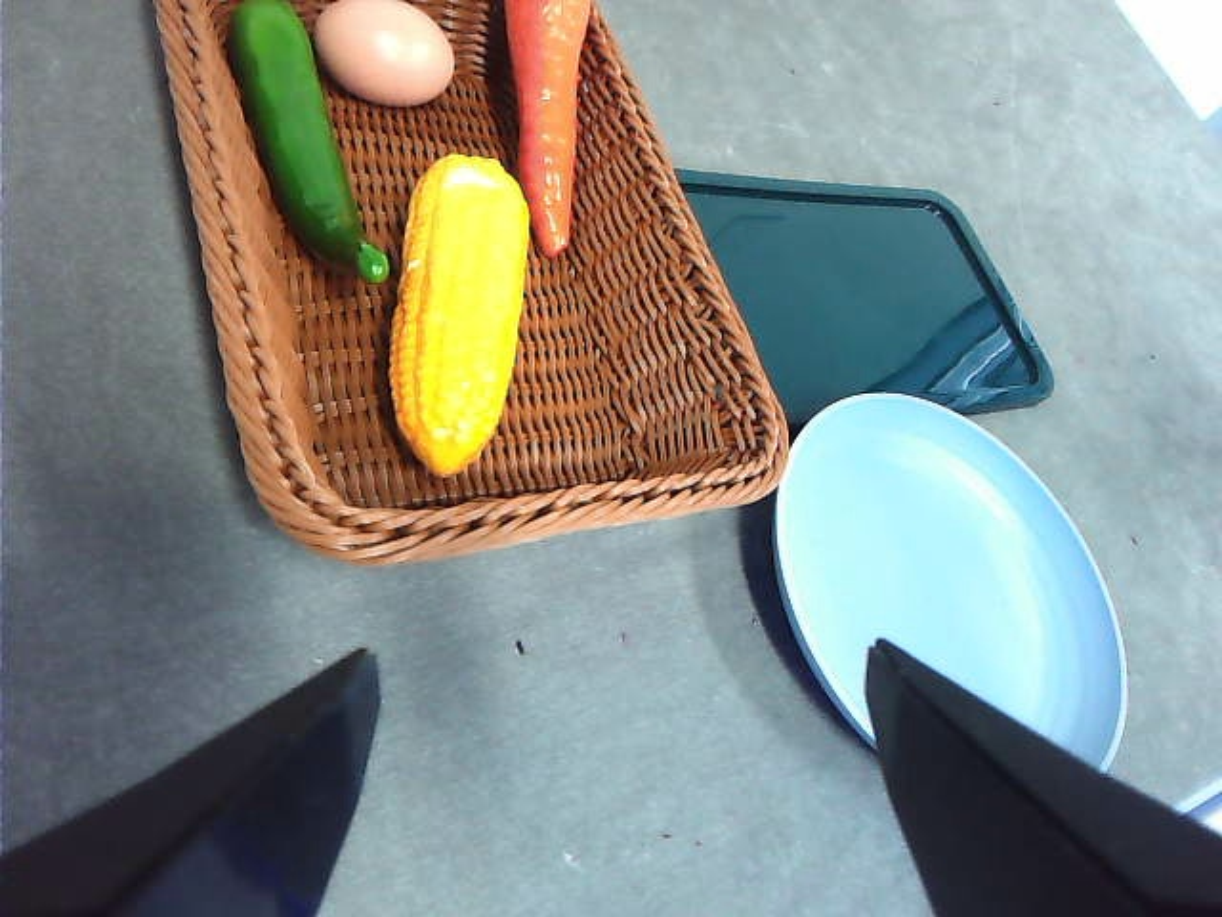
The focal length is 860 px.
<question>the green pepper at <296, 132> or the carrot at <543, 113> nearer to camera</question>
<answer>The green pepper.</answer>
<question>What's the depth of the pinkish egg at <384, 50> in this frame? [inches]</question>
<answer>14 inches.</answer>
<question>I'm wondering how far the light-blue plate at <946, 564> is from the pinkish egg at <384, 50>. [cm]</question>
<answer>35 centimetres.</answer>
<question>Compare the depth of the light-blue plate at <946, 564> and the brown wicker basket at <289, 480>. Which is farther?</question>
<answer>The light-blue plate.</answer>
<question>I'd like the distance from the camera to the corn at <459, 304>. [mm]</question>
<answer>308 millimetres.</answer>
